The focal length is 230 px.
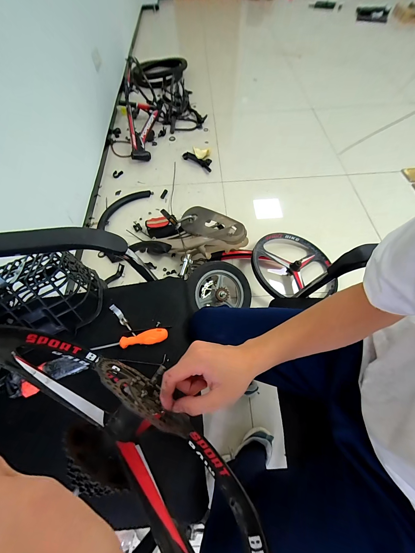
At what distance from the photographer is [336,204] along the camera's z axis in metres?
1.483

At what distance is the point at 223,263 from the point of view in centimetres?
98.6

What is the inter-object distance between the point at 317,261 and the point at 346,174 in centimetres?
67.6

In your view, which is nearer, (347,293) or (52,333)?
(347,293)

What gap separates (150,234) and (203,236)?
0.342 metres

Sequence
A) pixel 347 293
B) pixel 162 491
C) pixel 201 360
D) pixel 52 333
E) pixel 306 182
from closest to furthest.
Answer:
pixel 201 360, pixel 347 293, pixel 162 491, pixel 52 333, pixel 306 182

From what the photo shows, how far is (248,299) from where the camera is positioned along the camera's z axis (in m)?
0.996

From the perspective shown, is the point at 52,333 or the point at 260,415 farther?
the point at 260,415

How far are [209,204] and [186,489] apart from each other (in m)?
1.362

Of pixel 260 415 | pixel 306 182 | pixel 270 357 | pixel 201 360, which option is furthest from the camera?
pixel 306 182

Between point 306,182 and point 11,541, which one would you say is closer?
point 11,541

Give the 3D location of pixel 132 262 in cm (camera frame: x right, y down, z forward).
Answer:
(-17.3, -3.2, 52.2)

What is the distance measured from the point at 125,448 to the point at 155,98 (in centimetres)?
209.3

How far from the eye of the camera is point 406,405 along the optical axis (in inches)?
12.76

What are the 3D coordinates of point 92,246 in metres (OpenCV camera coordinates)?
(-0.221, -0.058, 0.436)

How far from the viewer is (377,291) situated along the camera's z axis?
30.2 centimetres

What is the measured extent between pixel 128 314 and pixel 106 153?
1553 mm

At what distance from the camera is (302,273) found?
1.108m

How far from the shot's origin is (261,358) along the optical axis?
299 mm

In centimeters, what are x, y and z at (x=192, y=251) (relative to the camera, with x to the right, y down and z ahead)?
(-6.8, -11.5, 105.8)

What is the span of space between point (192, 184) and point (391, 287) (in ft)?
4.357

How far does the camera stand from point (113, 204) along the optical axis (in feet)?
4.349

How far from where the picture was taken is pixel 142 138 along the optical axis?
5.036ft
